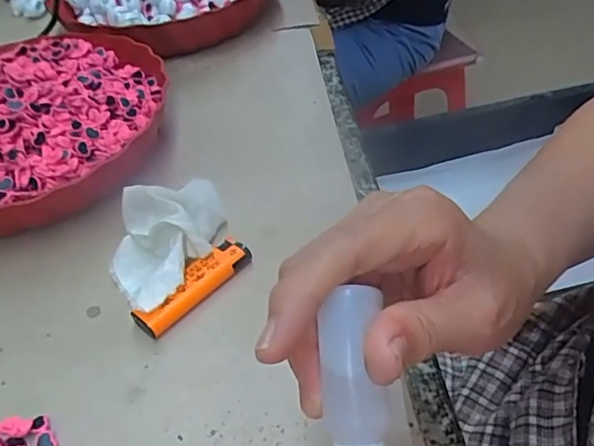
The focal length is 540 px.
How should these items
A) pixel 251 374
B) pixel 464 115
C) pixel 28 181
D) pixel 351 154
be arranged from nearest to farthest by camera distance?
1. pixel 251 374
2. pixel 28 181
3. pixel 351 154
4. pixel 464 115

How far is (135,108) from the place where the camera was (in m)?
0.44

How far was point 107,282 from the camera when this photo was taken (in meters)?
0.36

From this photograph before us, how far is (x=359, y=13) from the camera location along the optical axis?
944 millimetres

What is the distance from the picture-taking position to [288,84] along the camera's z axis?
1.622ft

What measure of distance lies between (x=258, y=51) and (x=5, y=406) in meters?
0.39

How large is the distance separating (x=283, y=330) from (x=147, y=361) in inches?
6.80

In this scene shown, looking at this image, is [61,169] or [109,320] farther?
[61,169]

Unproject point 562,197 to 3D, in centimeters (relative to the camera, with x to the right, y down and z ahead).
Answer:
(13.7, -1.3, 27.9)

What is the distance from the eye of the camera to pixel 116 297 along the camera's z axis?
1.147ft

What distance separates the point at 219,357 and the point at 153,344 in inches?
1.62

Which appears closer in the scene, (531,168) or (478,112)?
(531,168)

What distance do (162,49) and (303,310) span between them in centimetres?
45.0

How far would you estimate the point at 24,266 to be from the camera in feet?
1.25

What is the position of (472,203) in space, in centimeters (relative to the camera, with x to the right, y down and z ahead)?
(25.4, -2.9, 78.6)

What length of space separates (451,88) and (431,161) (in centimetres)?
53.2

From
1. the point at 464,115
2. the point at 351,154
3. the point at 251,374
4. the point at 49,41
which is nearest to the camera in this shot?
the point at 251,374

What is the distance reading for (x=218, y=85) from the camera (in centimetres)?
50.7

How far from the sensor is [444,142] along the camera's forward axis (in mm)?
731

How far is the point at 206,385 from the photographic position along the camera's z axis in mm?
299

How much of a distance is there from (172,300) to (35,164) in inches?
5.95

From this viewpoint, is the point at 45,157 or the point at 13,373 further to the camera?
the point at 45,157

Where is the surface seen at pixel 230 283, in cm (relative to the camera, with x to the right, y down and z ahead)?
(-4.2, 3.8, 34.1)
